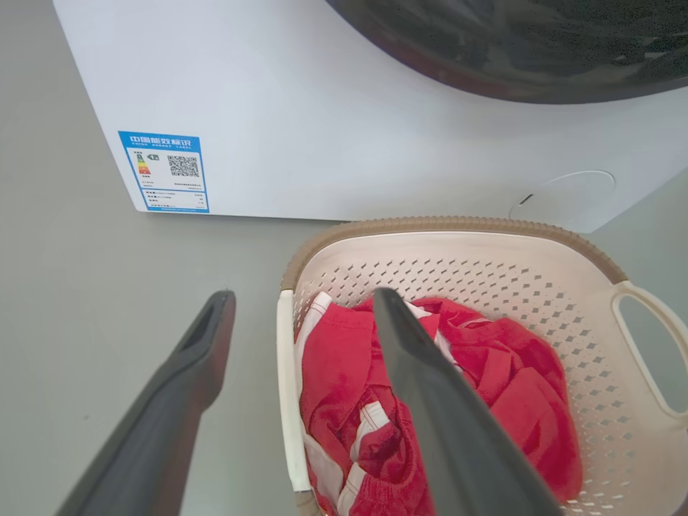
Estimate how far from the lens the energy label at <165, 172> is. Give it in cm.

From where the picture was taken, the energy label at <165, 172> is about 31.4 centimeters away.

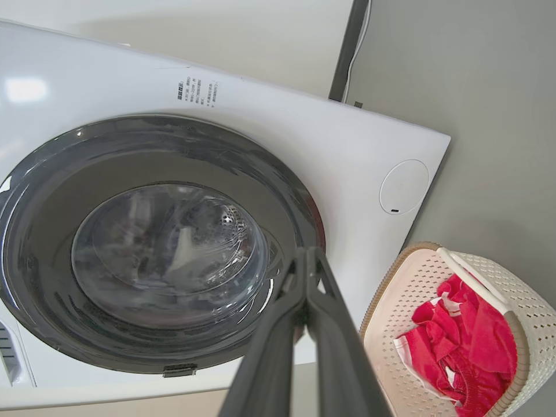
Estimate how far from the lens the spot at <259, 126> is. Give it in cm.

From where the picture was taken, the spot at <259, 126> is about 39.9 centimeters away.

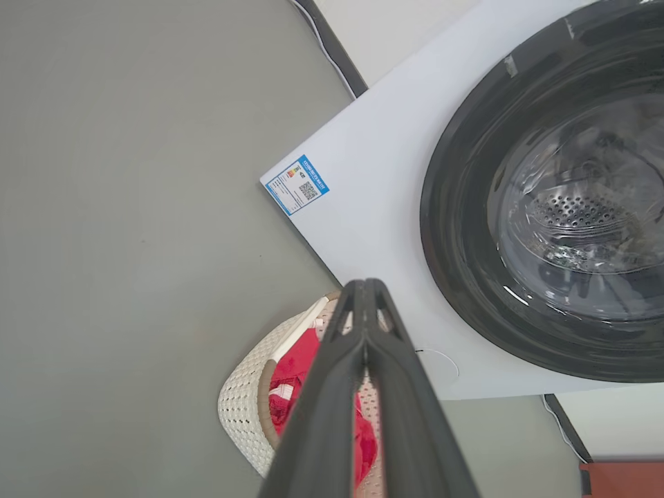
Estimate how far from the lens the spot at <241, 299> is. Give it in cm.

From where the picture was taken, the spot at <241, 299> is about 51.8 centimeters away.

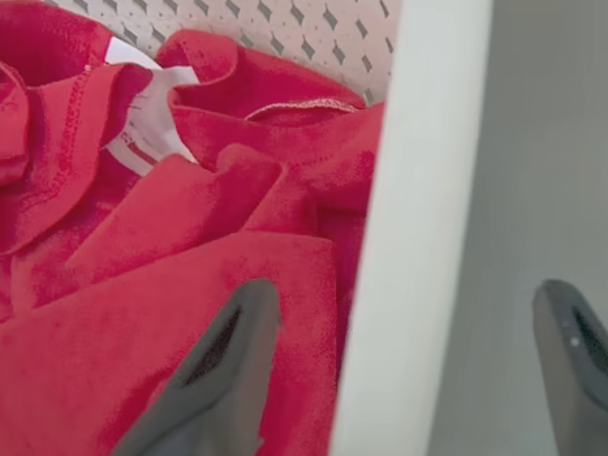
Estimate how far from the lens the spot at <94, 84> is. Give it in cm.

From where the picture was taken, the spot at <94, 84> is about 21.2 centimeters away.

